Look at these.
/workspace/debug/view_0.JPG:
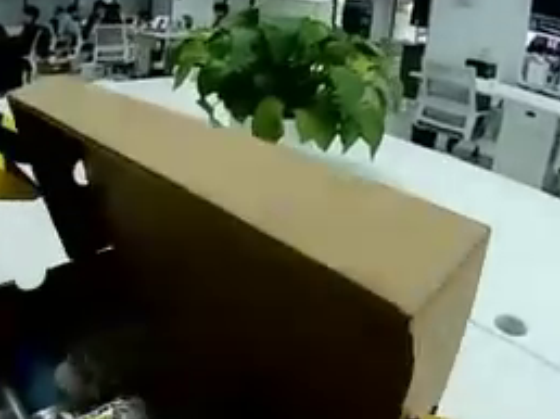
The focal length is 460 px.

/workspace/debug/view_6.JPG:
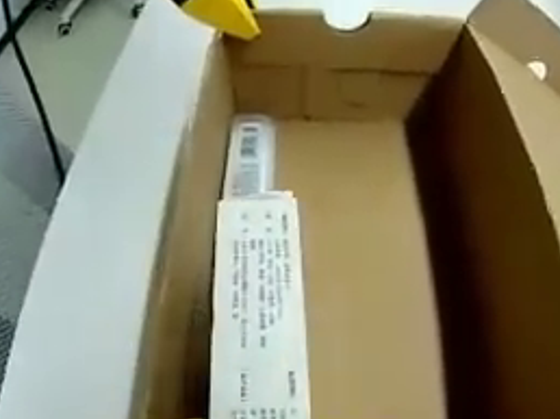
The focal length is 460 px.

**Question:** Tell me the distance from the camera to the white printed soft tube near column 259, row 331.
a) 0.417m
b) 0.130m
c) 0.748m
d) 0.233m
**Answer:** b

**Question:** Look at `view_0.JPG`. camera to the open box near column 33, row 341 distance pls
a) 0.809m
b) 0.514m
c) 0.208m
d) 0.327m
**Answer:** d

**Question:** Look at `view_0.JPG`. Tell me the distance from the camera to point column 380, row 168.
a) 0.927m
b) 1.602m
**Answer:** a

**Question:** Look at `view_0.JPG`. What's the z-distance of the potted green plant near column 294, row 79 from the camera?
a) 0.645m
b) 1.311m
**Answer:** a

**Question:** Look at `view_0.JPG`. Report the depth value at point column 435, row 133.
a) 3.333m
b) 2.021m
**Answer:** a

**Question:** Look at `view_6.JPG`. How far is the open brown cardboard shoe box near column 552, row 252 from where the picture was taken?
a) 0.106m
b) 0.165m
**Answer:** b

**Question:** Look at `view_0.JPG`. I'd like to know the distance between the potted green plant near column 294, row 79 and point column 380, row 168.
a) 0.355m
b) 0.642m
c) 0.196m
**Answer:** a

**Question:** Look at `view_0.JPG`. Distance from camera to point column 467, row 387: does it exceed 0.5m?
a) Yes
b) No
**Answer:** b

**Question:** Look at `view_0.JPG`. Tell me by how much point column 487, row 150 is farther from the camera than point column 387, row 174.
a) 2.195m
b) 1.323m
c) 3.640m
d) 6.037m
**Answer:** a

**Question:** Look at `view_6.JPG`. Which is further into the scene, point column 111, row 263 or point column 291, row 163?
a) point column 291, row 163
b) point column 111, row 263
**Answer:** a

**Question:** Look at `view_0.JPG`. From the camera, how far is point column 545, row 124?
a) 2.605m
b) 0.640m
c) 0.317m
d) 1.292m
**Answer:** a

